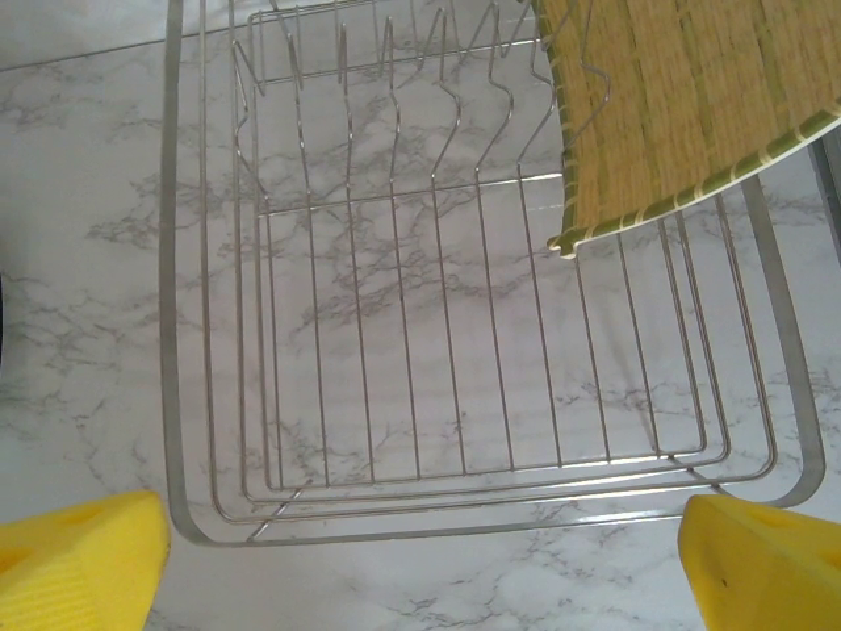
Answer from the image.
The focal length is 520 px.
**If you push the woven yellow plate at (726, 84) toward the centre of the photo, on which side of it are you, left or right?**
Right

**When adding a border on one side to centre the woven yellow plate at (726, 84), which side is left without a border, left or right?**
Left

